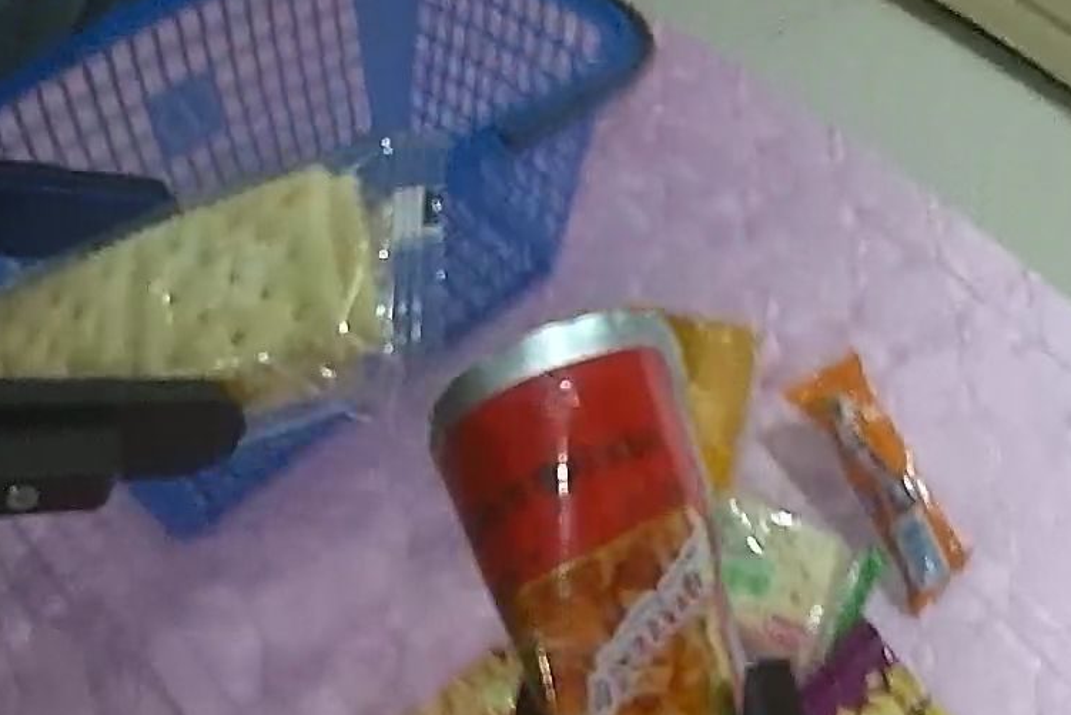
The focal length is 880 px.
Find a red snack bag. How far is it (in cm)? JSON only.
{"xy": [839, 397], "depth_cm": 34.7}
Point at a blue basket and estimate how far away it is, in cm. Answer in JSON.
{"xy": [380, 23], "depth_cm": 36.5}
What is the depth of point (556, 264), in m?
0.393
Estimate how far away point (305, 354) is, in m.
0.122
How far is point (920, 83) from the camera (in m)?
1.299
